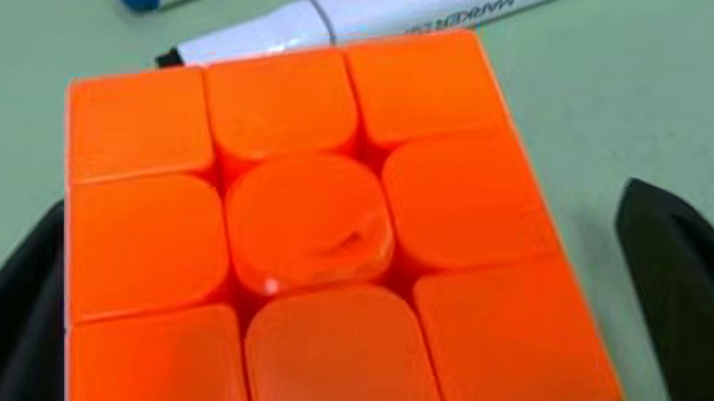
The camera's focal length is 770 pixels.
depth of the spot at (x=586, y=66):
0.18m
the cube at (x=303, y=280) depth estimate:
0.08m
the spot at (x=33, y=149) camera distance:
0.16m
the spot at (x=439, y=26) z distance from camera:
0.18m
camera-nearest of the spot at (x=478, y=383) and the spot at (x=458, y=82):
The spot at (x=478, y=383)
